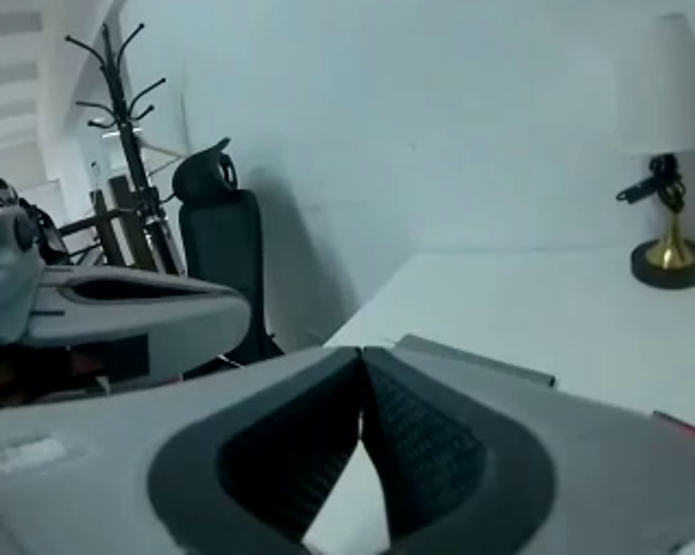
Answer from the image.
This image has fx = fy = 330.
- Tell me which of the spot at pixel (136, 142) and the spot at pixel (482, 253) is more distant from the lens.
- The spot at pixel (136, 142) lies farther out.
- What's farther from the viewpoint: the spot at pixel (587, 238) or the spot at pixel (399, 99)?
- The spot at pixel (399, 99) is the more distant one.
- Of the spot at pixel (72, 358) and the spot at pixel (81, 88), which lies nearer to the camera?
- Pretty sure it's the spot at pixel (72, 358).
